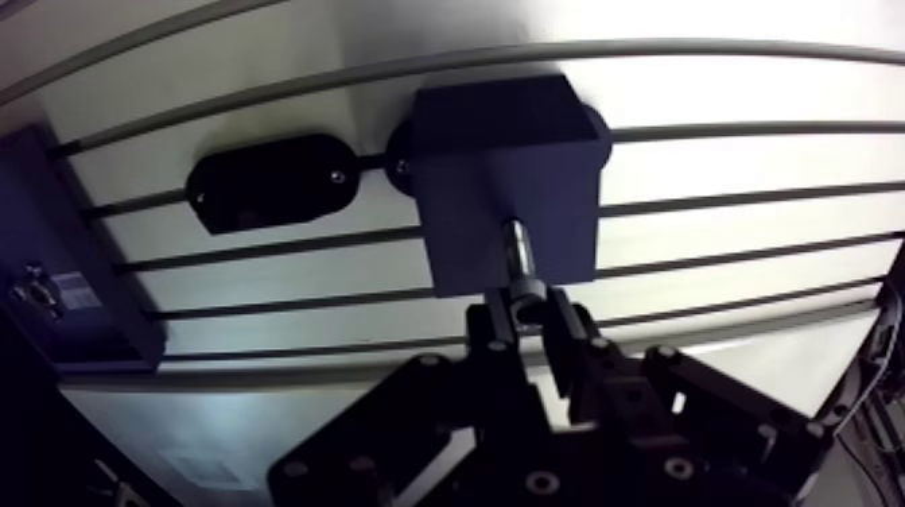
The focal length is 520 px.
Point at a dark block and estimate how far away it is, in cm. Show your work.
Location: (492, 162)
Edges: (410, 195), (599, 174)
Size in pixels = √((599 - 410)² + (195 - 174)²) = 190 px
True size ≈ 7.5 cm
Distance = focal length · true size / size in pixels = 520 · 7.5 / 190 = 20.5 cm
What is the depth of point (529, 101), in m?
0.217
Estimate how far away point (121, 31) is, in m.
0.215
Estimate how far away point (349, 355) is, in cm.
38.0
